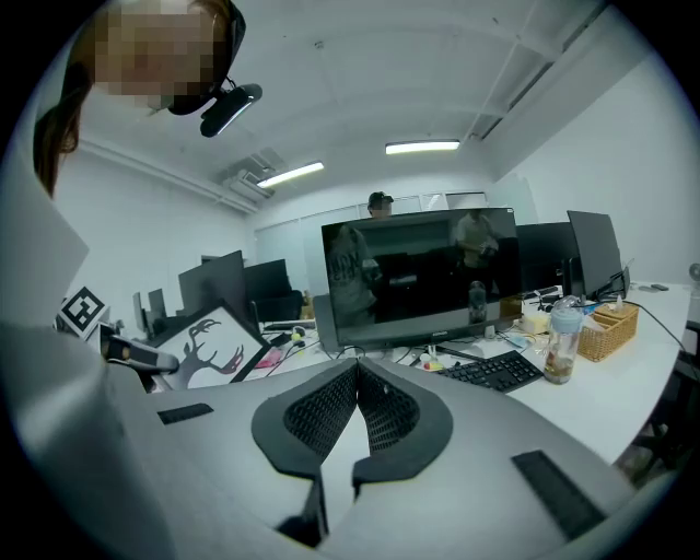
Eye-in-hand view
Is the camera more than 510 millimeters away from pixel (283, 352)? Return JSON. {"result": true}
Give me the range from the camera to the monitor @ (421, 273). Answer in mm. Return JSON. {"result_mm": 438}
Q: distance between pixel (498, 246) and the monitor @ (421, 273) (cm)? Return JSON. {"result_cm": 26.4}
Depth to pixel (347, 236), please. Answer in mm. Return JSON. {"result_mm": 454}
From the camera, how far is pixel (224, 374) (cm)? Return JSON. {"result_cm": 21.6}
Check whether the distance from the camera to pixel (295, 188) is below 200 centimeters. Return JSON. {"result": false}
